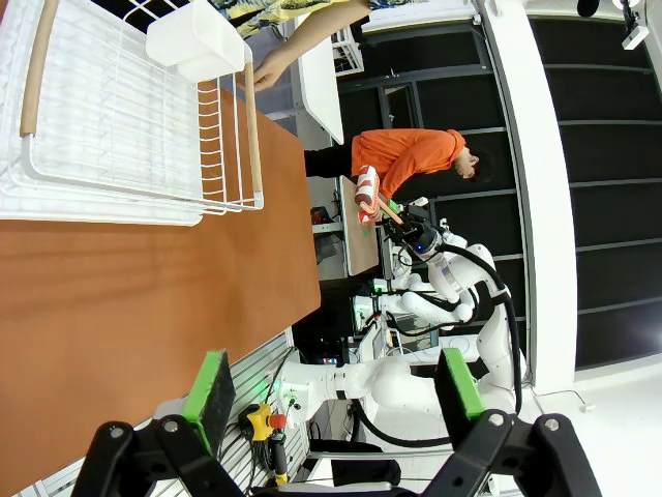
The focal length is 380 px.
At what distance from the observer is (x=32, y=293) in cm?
31.1

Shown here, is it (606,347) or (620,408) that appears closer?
(620,408)

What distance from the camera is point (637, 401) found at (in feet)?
8.20

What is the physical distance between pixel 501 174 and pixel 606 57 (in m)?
1.89

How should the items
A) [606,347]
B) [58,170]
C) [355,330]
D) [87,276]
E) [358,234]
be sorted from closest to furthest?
[58,170] → [87,276] → [355,330] → [358,234] → [606,347]

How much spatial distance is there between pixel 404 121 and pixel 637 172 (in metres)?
2.53

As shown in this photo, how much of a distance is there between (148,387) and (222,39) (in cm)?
52.5

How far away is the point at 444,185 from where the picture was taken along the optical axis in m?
3.46

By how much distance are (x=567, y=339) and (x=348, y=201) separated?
2650 mm

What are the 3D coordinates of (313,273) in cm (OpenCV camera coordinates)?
(-5.7, 6.7, 127.5)

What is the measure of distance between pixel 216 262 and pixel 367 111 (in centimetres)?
327.5

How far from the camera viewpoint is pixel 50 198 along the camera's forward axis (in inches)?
13.51

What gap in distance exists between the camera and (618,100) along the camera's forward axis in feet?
9.21

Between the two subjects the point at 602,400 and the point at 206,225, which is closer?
the point at 206,225

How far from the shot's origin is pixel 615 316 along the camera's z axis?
3.03m

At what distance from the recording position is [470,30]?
322.5cm

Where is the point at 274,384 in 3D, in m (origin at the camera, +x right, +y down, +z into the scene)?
(-0.163, 0.379, 1.039)

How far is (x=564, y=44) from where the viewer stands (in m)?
2.89

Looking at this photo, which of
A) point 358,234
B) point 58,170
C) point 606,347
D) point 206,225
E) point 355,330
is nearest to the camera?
point 58,170

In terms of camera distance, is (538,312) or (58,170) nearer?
(58,170)

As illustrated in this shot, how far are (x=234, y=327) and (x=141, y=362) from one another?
275 millimetres

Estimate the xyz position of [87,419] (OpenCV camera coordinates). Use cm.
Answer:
(-29.2, 19.8, 35.2)

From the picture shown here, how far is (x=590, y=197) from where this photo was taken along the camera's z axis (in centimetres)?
300.7
